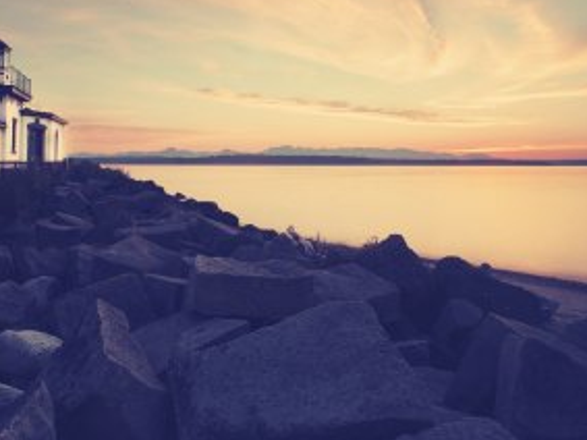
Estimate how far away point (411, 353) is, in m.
4.371
